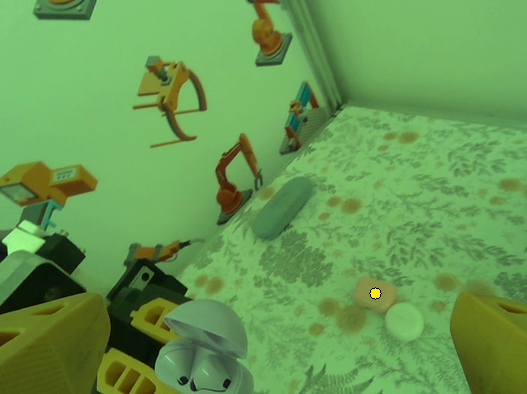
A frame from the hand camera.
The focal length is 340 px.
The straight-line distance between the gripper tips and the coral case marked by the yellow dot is 44cm.
